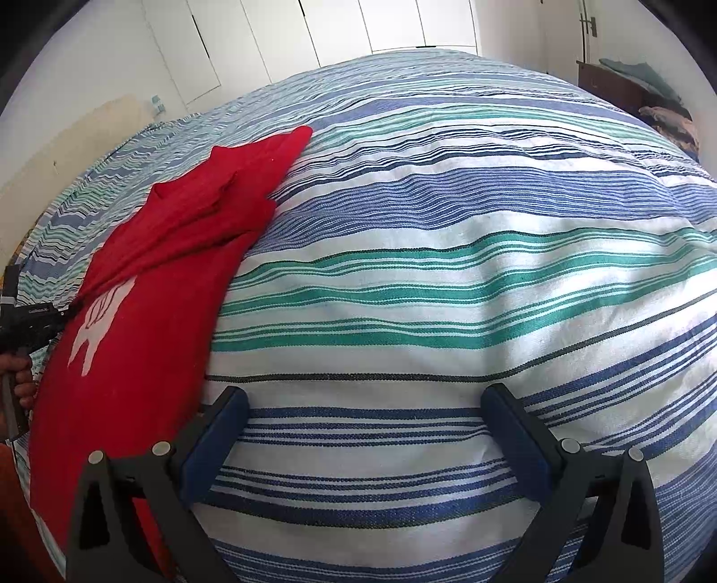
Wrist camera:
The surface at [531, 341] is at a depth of 8.9 cm.
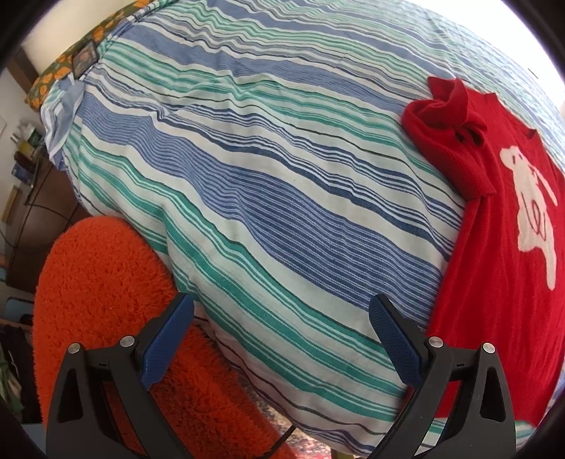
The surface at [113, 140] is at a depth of 18.3 cm.
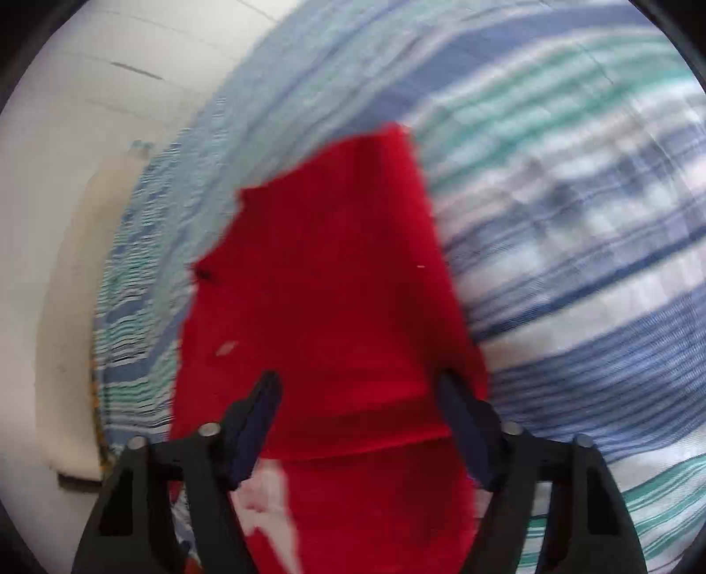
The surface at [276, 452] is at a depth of 14.1 cm.
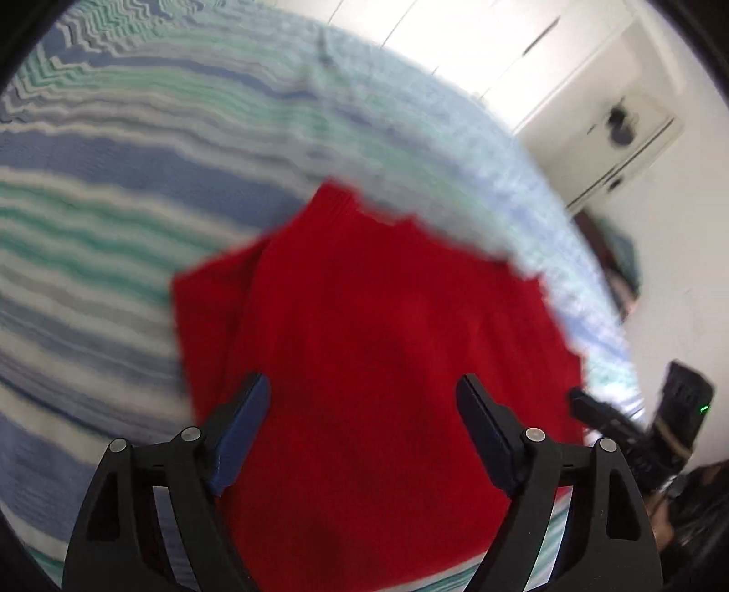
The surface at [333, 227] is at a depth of 17.6 cm.
